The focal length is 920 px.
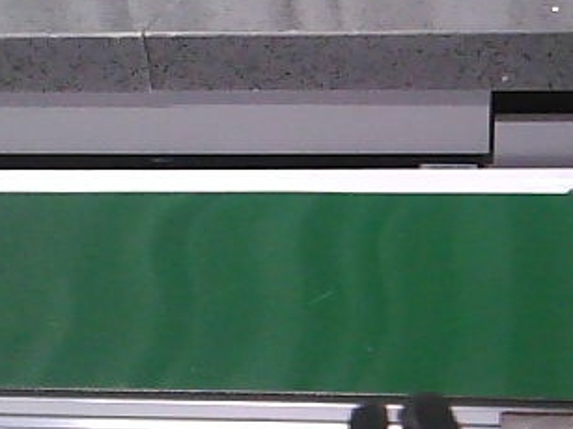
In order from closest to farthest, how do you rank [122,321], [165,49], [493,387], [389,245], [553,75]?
[493,387] → [122,321] → [389,245] → [553,75] → [165,49]

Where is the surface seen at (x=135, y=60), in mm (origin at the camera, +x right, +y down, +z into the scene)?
(-94, -97, 596)

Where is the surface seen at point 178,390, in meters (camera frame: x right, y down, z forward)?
(-0.035, 0.058, 0.307)

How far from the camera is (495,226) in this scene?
386mm

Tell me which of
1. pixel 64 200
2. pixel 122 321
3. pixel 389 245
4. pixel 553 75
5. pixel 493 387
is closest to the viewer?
pixel 493 387

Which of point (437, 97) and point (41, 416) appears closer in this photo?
point (41, 416)

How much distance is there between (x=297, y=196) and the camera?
0.426 metres

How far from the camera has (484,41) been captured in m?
0.550

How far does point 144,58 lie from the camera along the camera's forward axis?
1.951 feet

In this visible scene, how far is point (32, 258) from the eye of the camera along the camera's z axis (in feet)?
1.299

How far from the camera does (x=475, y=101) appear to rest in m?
0.585

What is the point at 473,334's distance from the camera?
0.318 metres

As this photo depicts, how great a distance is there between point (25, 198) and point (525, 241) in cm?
23.2

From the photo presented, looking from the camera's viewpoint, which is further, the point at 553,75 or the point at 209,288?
the point at 553,75

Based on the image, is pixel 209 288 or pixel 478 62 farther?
pixel 478 62

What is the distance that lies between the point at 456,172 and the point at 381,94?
7.1 centimetres

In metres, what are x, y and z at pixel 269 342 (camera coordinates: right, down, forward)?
(-0.006, 0.045, 0.326)

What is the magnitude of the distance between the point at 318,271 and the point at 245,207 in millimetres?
68

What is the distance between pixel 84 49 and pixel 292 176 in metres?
0.151

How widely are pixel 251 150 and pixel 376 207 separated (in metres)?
0.229

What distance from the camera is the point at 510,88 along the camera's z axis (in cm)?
56.0

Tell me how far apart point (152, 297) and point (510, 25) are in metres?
0.310

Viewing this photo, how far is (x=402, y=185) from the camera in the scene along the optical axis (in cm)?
58.5
